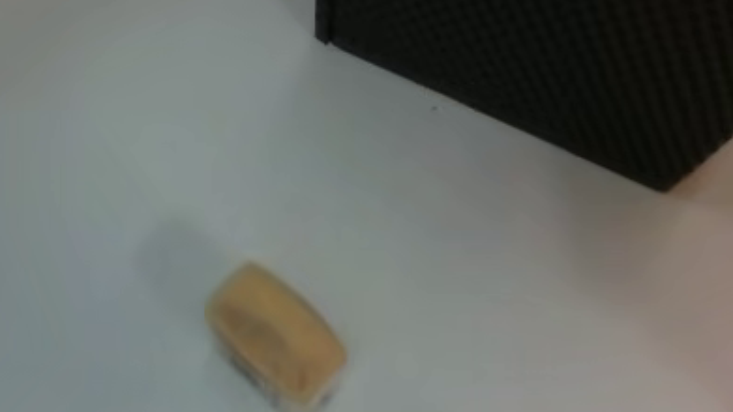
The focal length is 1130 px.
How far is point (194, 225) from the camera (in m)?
0.211
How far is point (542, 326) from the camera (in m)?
0.203
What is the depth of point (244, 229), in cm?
21.0
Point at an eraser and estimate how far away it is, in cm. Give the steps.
Location: (274, 336)
Edges: (220, 283), (330, 393)
Size in the image = √((330 - 220)² + (393 - 283)²) = 156 px
True size ≈ 2.4 cm
Distance = focal length × true size / size in the image = 1130 × 2.4 / 156 = 17.4 cm
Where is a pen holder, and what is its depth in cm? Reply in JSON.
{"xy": [561, 4], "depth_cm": 16.4}
